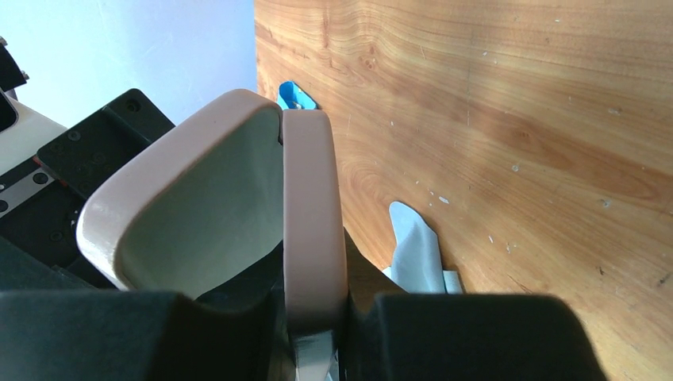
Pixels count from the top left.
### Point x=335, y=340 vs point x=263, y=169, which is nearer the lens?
point x=335, y=340

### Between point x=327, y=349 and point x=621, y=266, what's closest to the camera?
point x=327, y=349

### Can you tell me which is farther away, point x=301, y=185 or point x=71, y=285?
point x=71, y=285

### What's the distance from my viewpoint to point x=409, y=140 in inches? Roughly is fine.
9

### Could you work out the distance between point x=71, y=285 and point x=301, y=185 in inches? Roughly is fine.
5

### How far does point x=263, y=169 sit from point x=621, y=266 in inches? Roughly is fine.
5

